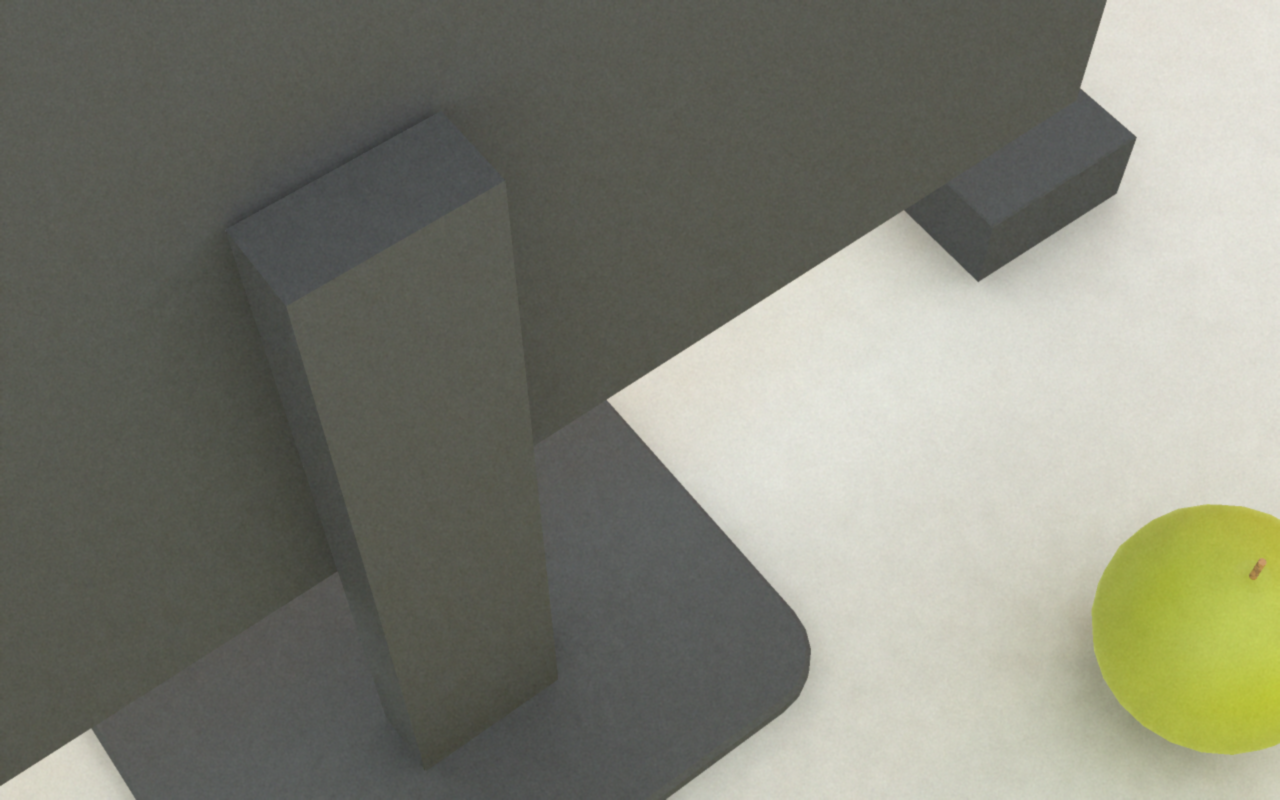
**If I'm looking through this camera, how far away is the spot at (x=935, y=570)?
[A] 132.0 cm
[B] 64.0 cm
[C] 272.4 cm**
[B]

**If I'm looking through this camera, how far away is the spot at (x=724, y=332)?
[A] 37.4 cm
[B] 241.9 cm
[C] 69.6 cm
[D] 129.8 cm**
[C]

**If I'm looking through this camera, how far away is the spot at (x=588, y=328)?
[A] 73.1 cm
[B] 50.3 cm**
[B]

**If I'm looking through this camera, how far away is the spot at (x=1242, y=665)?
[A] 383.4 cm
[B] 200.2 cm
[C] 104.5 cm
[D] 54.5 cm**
[D]

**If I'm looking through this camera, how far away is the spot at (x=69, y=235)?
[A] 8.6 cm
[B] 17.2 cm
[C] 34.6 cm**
[C]

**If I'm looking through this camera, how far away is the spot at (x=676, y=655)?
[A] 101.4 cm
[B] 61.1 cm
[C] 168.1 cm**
[B]

